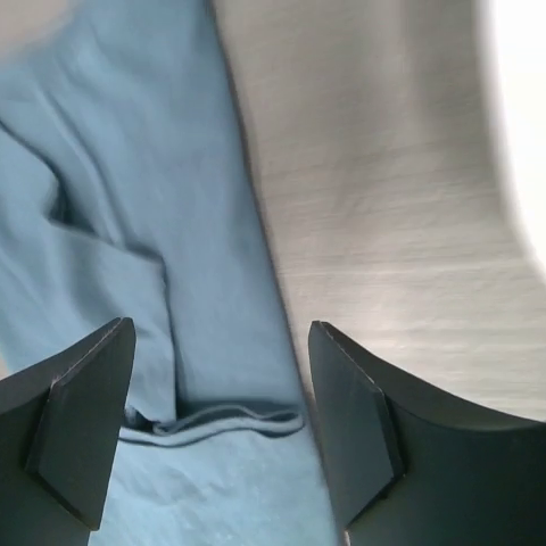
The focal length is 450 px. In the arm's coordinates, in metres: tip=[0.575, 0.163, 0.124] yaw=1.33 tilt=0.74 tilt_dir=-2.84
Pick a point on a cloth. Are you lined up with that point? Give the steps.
Cloth: at (82, 156)
Going straight down, the gripper lands at: (298, 266)
Gap right in the picture ≈ -0.134 m
Gap up in the picture ≈ 0.055 m
Picture right, in the arm's axes = (cos(yaw), sin(yaw)) = (cos(1.33), sin(1.33)) = (0.238, 0.971)
Picture up, in the arm's axes = (-sin(yaw), cos(yaw)) = (-0.971, 0.238)
Move = gap right × picture right + gap up × picture up = -0.134 × (0.238, 0.971) + 0.055 × (-0.971, 0.238) = (-0.085, -0.117) m
Goal = tip + move = (0.575, 0.163) + (-0.085, -0.117) = (0.490, 0.046) m
Distance to move = √((-0.085)² + (-0.117)²) = 0.145 m
Lined up (within 0.02 m)? 0.145 ≥ 0.02, so no
